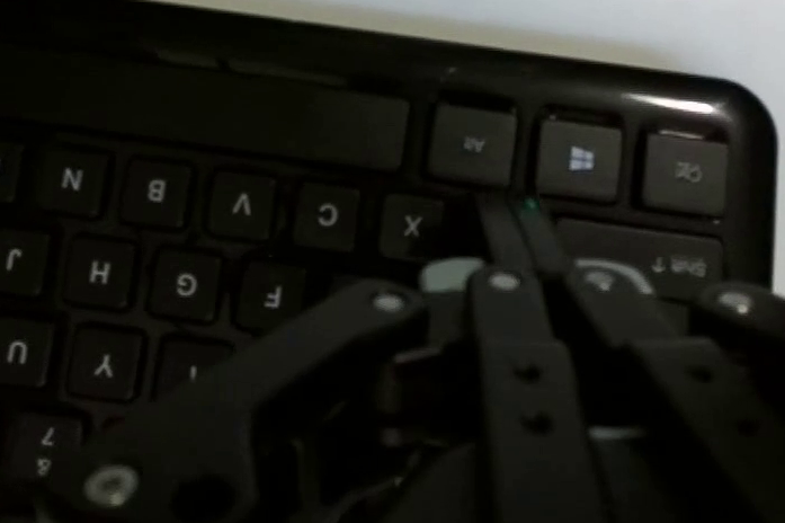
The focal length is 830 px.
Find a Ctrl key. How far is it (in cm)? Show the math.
Position in the image: (686, 175)
Edges: (643, 169), (727, 179)
Size in pixels = √((727 - 643)² + (179 - 169)²) = 85 px
Actual size ≈ 1.9 cm
Depth = focal length · actual size / size in pixels = 830 · 1.9 / 85 = 18.6 cm
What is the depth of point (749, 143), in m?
0.186
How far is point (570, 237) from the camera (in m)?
0.180
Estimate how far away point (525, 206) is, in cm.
15.9
